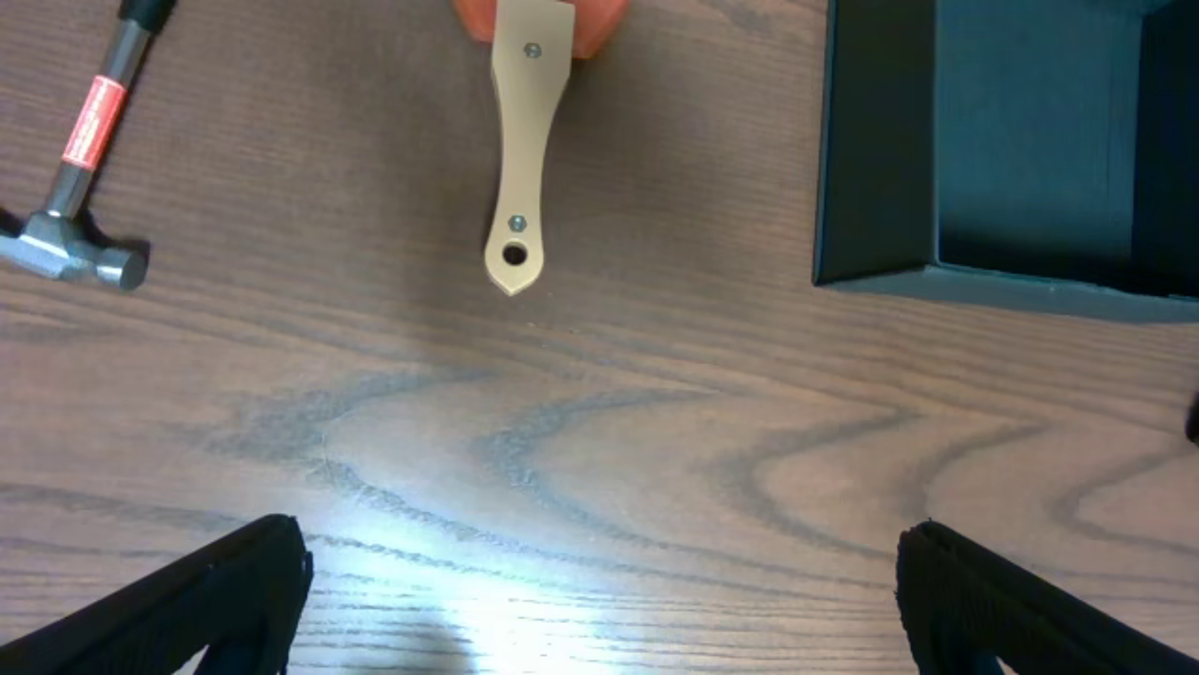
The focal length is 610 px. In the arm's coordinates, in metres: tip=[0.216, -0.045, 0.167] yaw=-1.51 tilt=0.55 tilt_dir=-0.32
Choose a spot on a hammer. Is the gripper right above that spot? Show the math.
Hammer: pixel (51, 250)
Spot straight below the gripper: (511, 434)
Offset right in the image: about -0.172 m
Offset up in the image: about 0.070 m
Image right, in the arm's axes = (cos(yaw), sin(yaw)) = (cos(-1.51), sin(-1.51)) = (0.061, -0.998)
Image up, in the arm's axes = (-sin(yaw), cos(yaw)) = (0.998, 0.061)
Move = offset right * image right + offset up * image up = -0.172 * (0.061, -0.998) + 0.070 * (0.998, 0.061) = (0.059, 0.176) m
Goal = tip + move = (0.216, -0.045) + (0.059, 0.176) = (0.275, 0.131) m
Distance to move = sqrt(0.059^2 + 0.176^2) = 0.186 m
Lined up (within 0.02 m)? 0.186 >= 0.02, so no
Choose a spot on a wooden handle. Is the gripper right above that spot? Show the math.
Wooden handle: pixel (527, 30)
Spot straight below the gripper: (511, 434)
Offset right in the image: about 0.002 m
Offset up in the image: about 0.173 m
Image right, in the arm's axes = (cos(yaw), sin(yaw)) = (cos(-1.51), sin(-1.51)) = (0.061, -0.998)
Image up, in the arm's axes = (-sin(yaw), cos(yaw)) = (0.998, 0.061)
Move = offset right * image right + offset up * image up = 0.002 * (0.061, -0.998) + 0.173 * (0.998, 0.061) = (0.173, 0.009) m
Goal = tip + move = (0.216, -0.045) + (0.173, 0.009) = (0.389, -0.036) m
Distance to move = sqrt(0.173^2 + 0.009^2) = 0.173 m
Lined up (within 0.02 m)? 0.173 >= 0.02, so no
